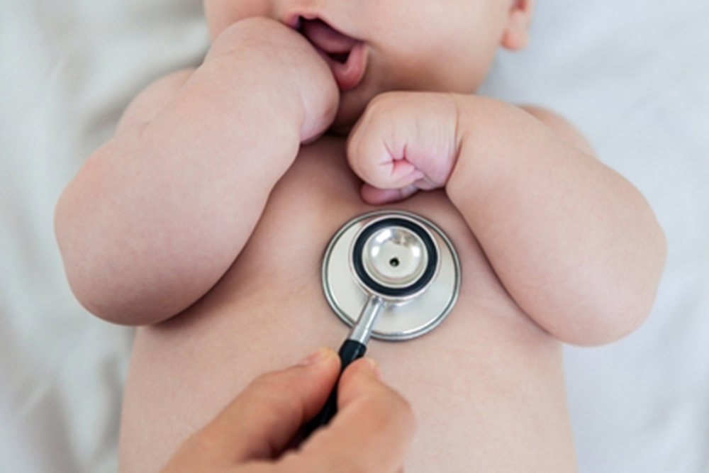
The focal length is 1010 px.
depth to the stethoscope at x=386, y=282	31.7 centimetres
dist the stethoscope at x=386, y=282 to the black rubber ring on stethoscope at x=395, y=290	0.4 centimetres
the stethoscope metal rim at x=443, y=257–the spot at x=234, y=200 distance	7.2 centimetres
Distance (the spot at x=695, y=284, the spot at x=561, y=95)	10.7 centimetres
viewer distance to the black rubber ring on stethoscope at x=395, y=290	31.5 centimetres
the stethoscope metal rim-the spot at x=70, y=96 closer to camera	the stethoscope metal rim
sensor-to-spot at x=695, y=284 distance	42.0 centimetres
